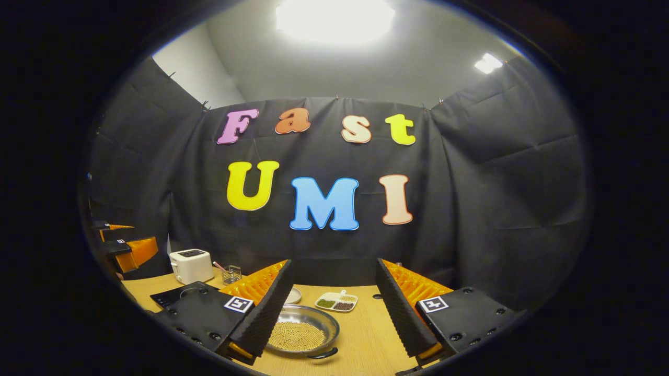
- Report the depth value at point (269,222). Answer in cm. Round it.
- approximately 84 centimetres
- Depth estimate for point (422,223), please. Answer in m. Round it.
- approximately 0.84 metres
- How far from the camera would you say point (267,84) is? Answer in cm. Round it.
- approximately 190 centimetres
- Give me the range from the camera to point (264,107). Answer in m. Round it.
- approximately 1.04 metres
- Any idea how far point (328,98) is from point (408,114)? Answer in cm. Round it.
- approximately 64 centimetres
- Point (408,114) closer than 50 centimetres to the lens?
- no
